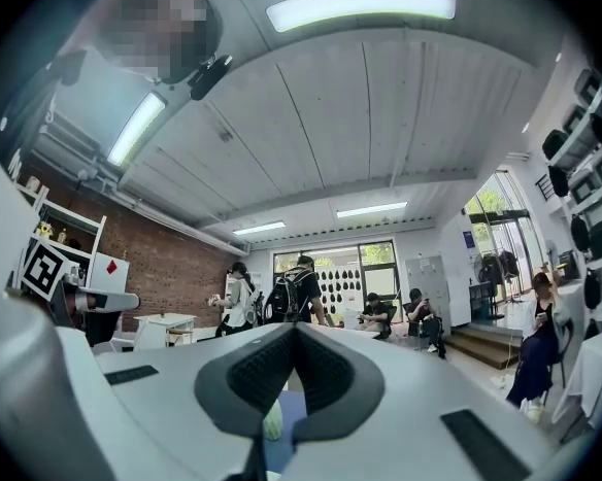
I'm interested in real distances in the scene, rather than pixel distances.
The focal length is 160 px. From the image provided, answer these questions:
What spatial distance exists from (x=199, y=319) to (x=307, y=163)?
4308 millimetres

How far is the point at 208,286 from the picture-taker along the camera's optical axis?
379.4 centimetres

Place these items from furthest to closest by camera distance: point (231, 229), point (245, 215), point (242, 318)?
1. point (231, 229)
2. point (245, 215)
3. point (242, 318)

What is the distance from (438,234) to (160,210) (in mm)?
7173

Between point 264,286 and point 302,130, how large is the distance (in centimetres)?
429.3

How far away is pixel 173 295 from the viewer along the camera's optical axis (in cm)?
281.1

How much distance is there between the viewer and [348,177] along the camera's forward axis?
2395 mm

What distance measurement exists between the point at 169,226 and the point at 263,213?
2076 millimetres

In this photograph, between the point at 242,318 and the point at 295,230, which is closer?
the point at 242,318

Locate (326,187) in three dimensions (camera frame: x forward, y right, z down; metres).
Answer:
(2.632, 0.440, -0.915)

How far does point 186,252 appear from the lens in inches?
130.28

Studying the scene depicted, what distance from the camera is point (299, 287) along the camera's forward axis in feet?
4.49

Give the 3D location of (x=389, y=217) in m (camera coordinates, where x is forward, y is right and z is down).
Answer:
(3.682, 2.245, -0.587)

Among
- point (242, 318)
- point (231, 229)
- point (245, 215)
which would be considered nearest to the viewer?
point (242, 318)

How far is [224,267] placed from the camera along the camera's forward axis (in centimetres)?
447.1

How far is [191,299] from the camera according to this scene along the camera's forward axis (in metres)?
3.22

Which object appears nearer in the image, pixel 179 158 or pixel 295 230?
pixel 179 158

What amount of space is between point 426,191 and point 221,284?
5634 millimetres

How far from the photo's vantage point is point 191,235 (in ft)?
10.80

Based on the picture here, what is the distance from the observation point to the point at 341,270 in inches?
171.80

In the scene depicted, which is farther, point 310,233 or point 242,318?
point 310,233

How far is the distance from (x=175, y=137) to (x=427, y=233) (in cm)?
564.5

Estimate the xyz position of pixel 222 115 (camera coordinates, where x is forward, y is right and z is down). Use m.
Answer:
(1.351, -0.858, -1.391)
